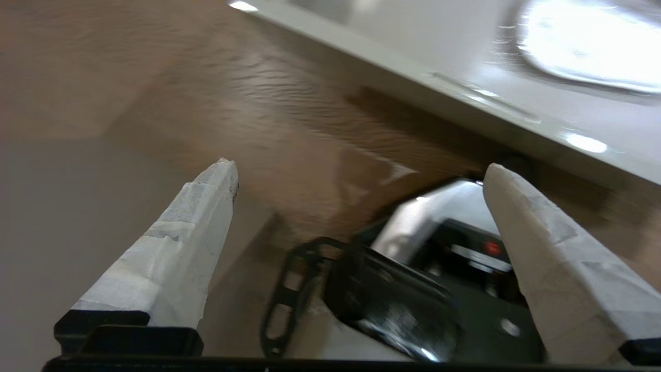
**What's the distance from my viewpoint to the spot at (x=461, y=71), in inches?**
Around 20.6 inches.

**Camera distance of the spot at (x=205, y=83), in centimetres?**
Around 98.2 centimetres.

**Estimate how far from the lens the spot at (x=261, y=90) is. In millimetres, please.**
Around 976 millimetres.

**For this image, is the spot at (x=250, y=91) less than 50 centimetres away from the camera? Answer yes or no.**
No.

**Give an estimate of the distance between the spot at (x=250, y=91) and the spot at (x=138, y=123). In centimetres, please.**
Around 36.5 centimetres.

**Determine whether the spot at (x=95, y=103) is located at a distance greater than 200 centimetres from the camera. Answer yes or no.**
No.

